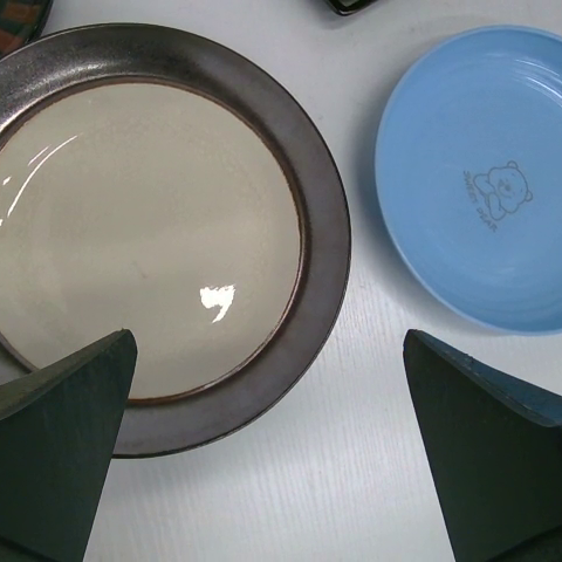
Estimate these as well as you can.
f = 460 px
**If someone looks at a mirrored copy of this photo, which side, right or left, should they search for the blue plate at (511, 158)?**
Left

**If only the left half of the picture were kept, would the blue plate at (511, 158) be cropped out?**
Yes

